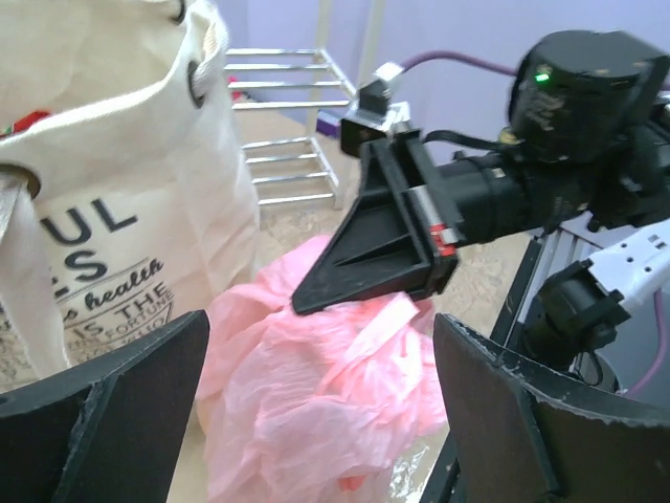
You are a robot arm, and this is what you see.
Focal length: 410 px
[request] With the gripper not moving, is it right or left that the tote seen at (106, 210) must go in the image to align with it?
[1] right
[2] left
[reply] 1
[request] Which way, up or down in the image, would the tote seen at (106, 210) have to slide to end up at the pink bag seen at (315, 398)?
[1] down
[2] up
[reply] 1
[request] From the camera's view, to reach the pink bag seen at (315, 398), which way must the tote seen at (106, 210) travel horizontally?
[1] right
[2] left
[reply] 1
